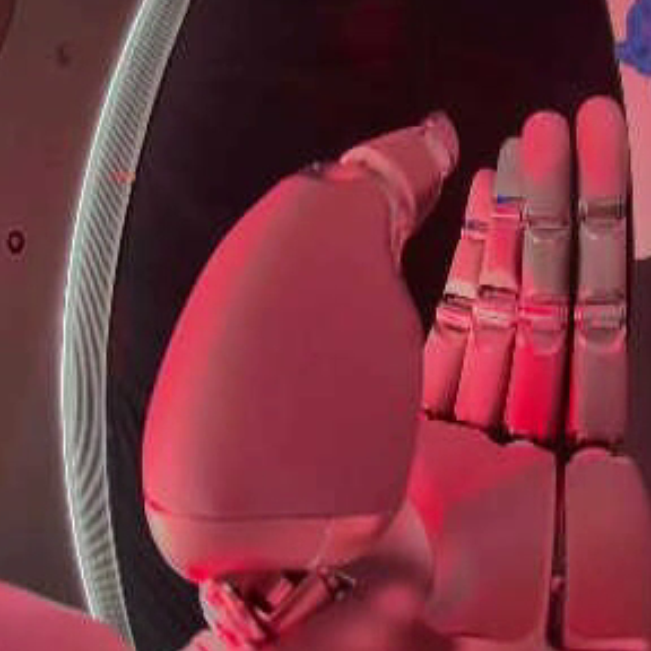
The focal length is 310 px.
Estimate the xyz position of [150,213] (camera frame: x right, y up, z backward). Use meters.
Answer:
(-0.716, 0.317, -1.128)

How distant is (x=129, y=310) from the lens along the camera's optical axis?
1.160 m

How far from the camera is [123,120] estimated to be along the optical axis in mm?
1188

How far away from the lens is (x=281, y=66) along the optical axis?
0.819m

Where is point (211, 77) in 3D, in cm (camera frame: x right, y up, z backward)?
(-48.0, 72.3, -100.9)

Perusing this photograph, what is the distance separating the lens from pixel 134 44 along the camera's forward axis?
3.897 feet

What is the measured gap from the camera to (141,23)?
3.915ft

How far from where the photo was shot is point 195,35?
3.725 feet

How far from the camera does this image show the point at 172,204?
1.046 m

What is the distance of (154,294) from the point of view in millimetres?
1062

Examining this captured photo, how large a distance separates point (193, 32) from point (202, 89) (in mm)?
412

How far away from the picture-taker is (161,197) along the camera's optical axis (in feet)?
3.581

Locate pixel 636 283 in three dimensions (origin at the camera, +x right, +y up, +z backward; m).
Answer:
(0.287, 0.015, -0.193)
